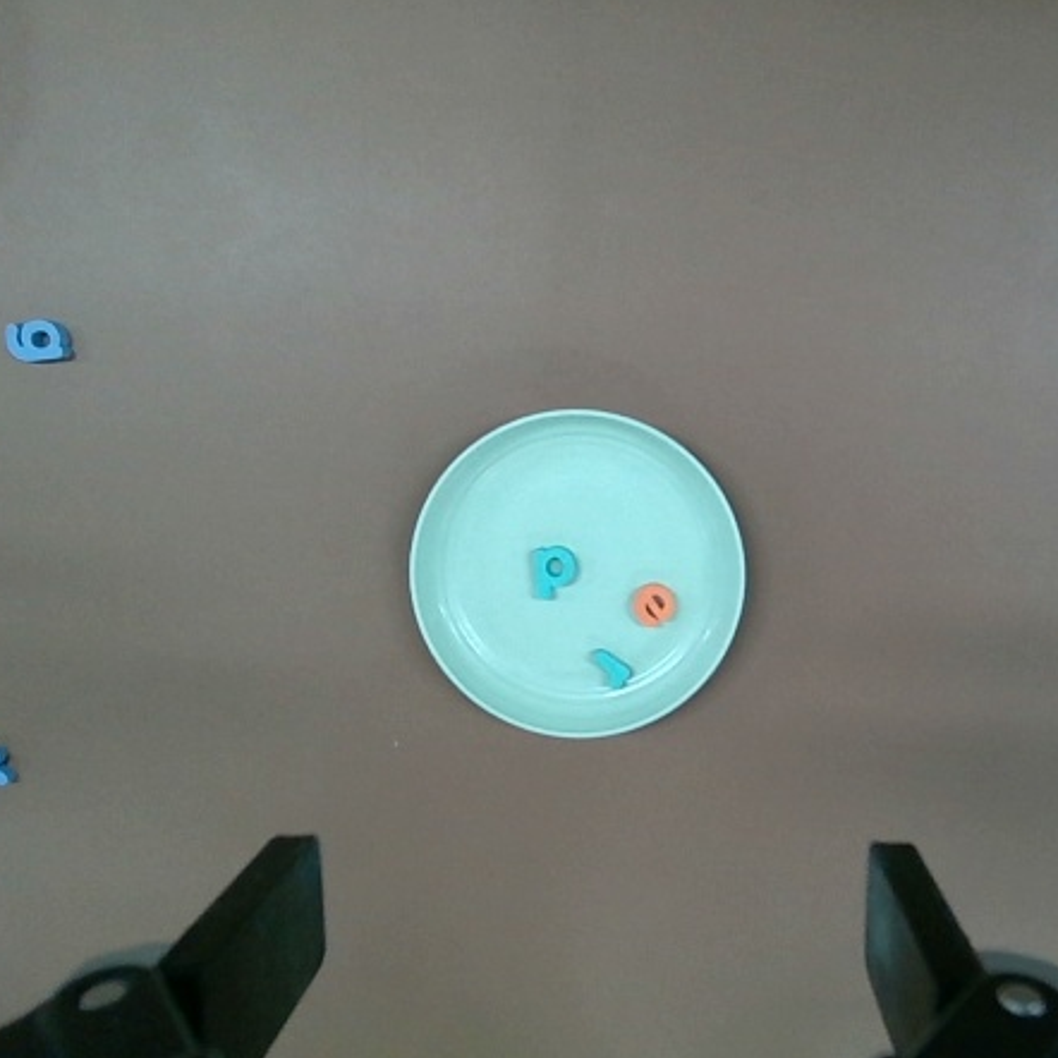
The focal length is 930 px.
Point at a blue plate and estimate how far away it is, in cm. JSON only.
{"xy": [554, 640], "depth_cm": 57.6}
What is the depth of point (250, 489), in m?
0.57
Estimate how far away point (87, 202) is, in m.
0.54
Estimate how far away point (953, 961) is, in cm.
11.4
